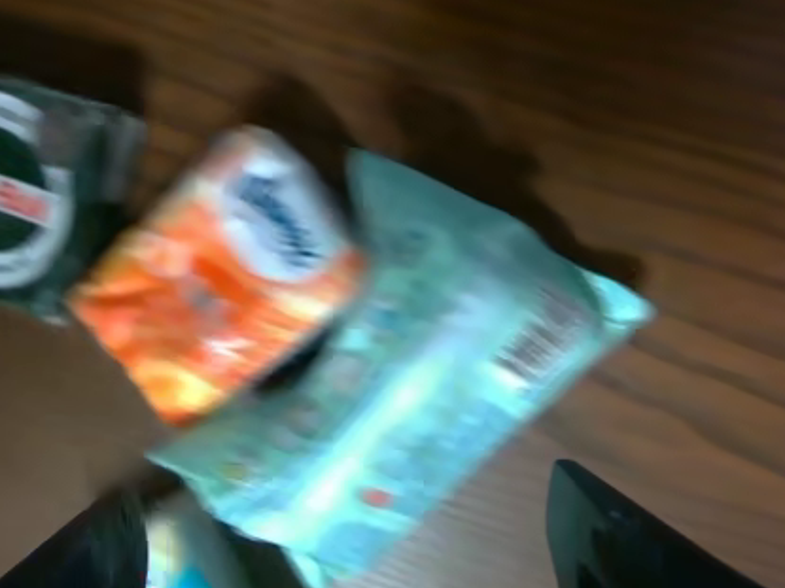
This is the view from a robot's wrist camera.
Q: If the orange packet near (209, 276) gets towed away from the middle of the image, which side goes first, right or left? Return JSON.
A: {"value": "left"}
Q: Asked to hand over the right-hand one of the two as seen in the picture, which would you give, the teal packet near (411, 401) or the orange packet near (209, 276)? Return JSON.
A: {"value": "the teal packet"}
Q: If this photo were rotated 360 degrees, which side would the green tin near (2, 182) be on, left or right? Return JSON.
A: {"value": "left"}
